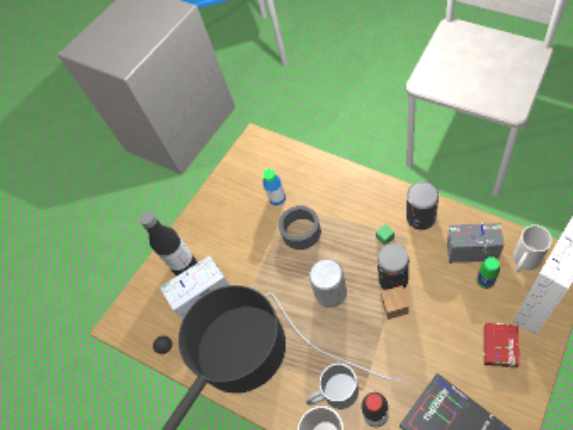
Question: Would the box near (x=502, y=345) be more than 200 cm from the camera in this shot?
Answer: no

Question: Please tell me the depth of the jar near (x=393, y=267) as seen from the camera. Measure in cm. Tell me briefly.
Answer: I'd say 111.8 cm.

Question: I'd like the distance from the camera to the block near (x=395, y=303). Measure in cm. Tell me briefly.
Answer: About 115.5 cm from the camera.

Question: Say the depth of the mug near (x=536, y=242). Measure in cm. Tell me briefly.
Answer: It's about 118.0 cm away.

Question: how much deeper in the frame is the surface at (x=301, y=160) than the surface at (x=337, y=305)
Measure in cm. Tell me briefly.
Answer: 23.7 cm, approximately.

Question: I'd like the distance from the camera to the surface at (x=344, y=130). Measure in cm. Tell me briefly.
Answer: Somewhere near 238.8 cm.

